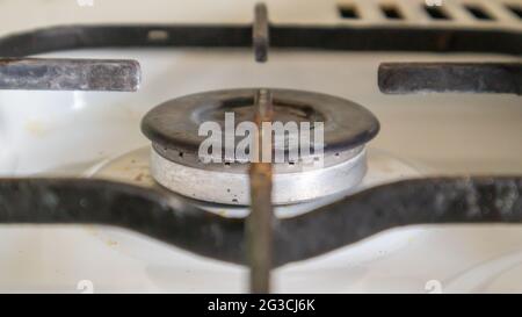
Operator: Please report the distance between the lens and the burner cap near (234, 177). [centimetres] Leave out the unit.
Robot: 33.6
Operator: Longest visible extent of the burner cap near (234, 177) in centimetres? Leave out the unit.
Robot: 7.1
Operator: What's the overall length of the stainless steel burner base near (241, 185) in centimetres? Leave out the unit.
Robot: 6.5
